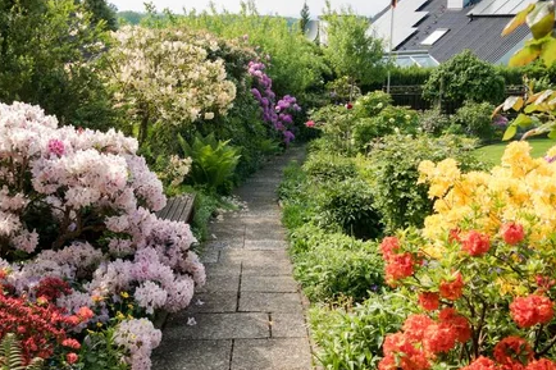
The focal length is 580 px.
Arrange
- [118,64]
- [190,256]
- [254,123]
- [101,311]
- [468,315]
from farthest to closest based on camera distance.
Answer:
[254,123]
[118,64]
[190,256]
[101,311]
[468,315]

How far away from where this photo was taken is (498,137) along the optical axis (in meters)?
17.5

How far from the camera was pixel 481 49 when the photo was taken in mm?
26903

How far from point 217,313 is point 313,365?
1181 mm

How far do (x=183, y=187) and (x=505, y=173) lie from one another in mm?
5588

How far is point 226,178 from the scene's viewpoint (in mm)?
9266

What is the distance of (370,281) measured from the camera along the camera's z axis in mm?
4925

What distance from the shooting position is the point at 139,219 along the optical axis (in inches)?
181

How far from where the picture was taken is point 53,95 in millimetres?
5833

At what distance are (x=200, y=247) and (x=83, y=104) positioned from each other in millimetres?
1996

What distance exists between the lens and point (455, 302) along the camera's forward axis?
304 cm

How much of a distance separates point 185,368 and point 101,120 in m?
3.25

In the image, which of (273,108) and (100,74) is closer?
(100,74)

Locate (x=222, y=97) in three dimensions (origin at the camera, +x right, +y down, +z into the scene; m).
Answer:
(-0.91, -1.41, 9.48)

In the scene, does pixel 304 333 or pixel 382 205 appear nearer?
pixel 304 333

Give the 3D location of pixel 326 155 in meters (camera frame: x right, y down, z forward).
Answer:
(0.82, -0.50, 10.05)

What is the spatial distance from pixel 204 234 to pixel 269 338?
109 inches

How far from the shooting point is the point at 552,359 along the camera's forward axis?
3.16 meters

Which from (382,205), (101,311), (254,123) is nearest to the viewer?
(101,311)

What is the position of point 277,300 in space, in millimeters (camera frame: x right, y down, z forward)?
(-7, 1008, 5080)

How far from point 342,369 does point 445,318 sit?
1.09m

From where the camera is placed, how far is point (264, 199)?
9136 millimetres

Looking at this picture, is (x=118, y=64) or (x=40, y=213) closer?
(x=40, y=213)
